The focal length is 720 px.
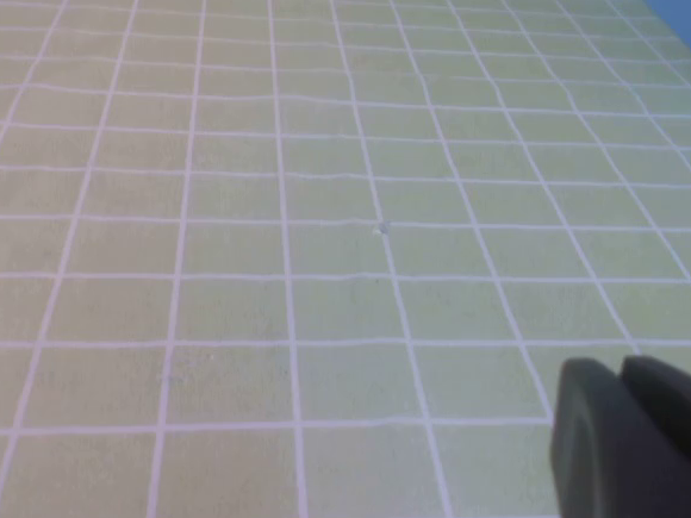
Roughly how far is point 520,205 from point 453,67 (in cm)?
16.3

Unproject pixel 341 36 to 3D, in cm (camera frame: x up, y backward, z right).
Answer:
(16.4, -54.1, -0.3)

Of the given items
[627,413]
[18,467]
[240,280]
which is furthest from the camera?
[240,280]

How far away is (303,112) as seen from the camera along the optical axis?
0.451 m

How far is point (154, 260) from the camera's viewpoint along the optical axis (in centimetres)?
33.3

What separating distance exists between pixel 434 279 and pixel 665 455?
269mm

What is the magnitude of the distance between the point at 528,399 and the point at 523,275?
80 millimetres

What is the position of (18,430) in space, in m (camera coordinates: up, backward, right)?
(-0.062, -0.261, -0.118)

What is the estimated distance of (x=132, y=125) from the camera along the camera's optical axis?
0.412 meters

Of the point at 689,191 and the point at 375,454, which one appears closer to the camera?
the point at 375,454

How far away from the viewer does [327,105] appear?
46.2 centimetres

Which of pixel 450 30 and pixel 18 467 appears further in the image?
pixel 450 30

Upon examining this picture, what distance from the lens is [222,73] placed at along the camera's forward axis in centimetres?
47.2

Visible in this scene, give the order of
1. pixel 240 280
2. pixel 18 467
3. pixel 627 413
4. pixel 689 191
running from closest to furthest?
pixel 627 413
pixel 18 467
pixel 240 280
pixel 689 191

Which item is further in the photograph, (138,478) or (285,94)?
(285,94)

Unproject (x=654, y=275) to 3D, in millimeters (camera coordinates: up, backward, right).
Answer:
(-9, -379, 161)

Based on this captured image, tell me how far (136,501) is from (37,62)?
30.8cm

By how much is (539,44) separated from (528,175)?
19.5 centimetres

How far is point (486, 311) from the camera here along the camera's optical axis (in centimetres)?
34.0

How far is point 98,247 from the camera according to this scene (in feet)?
1.098

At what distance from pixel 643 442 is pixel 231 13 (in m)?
0.510

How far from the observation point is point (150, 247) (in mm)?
339

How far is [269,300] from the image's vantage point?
0.325 m
